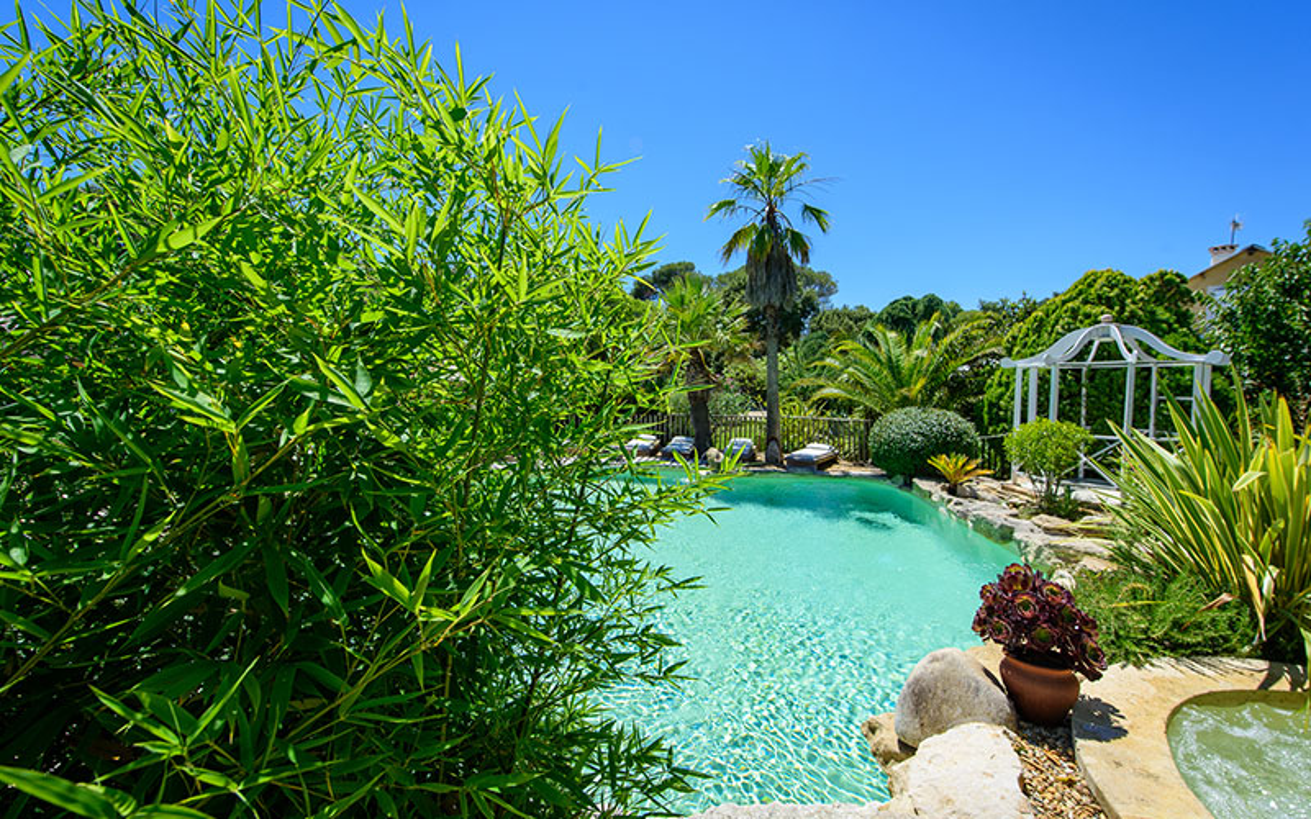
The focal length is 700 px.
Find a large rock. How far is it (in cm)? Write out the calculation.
Location: (949, 696)
Edges: (897, 706), (1000, 688)
Size in pixels = sqrt((1000 - 897)^2 + (706 - 688)^2) = 105 px
Actual size: about 57.9 cm
Depth = focal length * actual size / size in pixels = 700 * 57.9 / 105 = 386.0 cm
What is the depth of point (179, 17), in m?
1.701
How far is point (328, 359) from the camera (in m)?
1.540
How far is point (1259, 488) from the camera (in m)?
4.028
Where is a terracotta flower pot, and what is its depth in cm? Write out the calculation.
Location: (1039, 690)
Edges: (1000, 669), (1070, 708)
Size in pixels = sqrt((1070 - 1000)^2 + (708 - 669)^2) = 80 px
Actual size: about 42.8 cm
Depth = focal length * actual size / size in pixels = 700 * 42.8 / 80 = 374.5 cm
